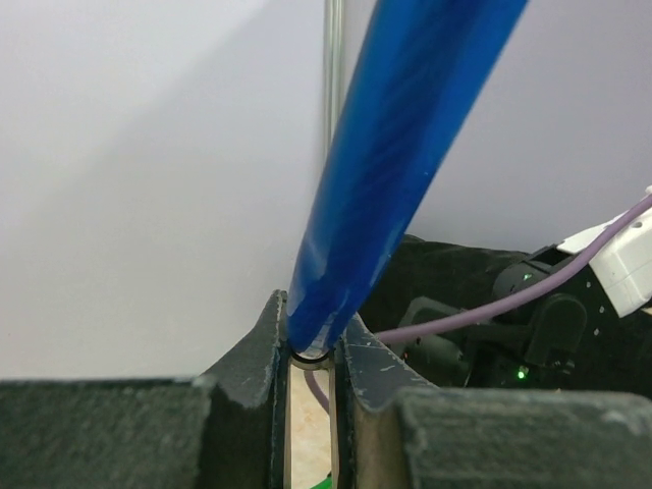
1. Estimate the distance between the camera and the spot at 129,394.
The spot at 129,394 sits 3.4 centimeters from the camera.
2. Estimate the distance between the camera and the spot at 256,117.
The spot at 256,117 sits 85.8 centimeters from the camera.
3. Estimate the distance between the camera and the spot at 109,110.
The spot at 109,110 sits 63.5 centimeters from the camera.
4. Estimate the distance between the camera and the spot at 375,355.
The spot at 375,355 sits 9.1 centimeters from the camera.
5. Estimate the distance between the camera and the spot at 391,106.
The spot at 391,106 sits 5.2 centimeters from the camera.
6. Estimate the distance between the camera and the spot at 262,85.
The spot at 262,85 sits 86.0 centimeters from the camera.
7. Is it more than 60 centimeters from the camera to the spot at 325,92?
yes
8. Estimate the true distance between the spot at 109,110 and the spot at 325,92.
The distance of the spot at 109,110 from the spot at 325,92 is about 51.4 centimeters.
